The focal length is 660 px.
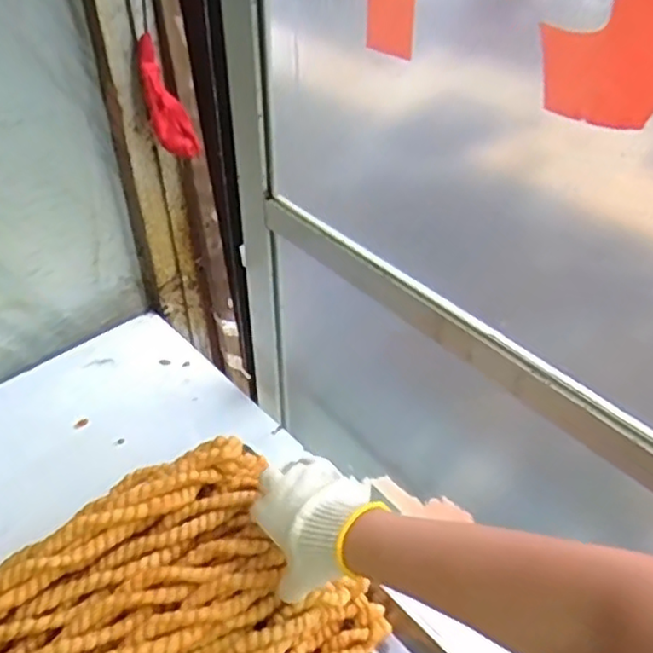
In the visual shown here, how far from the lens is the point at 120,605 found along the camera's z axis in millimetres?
573

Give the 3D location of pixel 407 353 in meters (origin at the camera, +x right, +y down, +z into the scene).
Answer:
(0.111, 0.037, 0.906)

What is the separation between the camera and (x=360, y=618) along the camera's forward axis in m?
0.662

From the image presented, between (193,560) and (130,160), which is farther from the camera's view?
(130,160)

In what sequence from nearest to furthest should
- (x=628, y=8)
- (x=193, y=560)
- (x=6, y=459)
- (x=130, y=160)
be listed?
(x=628, y=8) → (x=193, y=560) → (x=6, y=459) → (x=130, y=160)

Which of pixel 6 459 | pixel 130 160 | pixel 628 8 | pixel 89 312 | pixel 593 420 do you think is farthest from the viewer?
pixel 89 312

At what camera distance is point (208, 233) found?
1129mm

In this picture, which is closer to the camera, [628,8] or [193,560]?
[628,8]

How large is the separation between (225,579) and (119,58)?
0.696m

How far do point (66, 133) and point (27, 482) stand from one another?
49.9 centimetres

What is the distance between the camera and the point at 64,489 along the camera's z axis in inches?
35.11

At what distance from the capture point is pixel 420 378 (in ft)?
3.021

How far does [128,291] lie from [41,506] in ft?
1.437

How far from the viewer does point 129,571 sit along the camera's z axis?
60.4cm

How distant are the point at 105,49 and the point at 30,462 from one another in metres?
0.576

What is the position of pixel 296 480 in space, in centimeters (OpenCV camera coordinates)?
(-2.8, 14.1, 60.6)

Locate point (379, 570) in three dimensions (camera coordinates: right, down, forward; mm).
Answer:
(39, 180, 490)

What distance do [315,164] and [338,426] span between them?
127.0 cm

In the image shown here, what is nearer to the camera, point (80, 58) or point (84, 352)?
point (80, 58)

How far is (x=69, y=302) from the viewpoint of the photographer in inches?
43.60

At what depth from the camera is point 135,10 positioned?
0.877 meters

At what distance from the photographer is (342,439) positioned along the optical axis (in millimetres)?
1002

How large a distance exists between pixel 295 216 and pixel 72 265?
500 millimetres
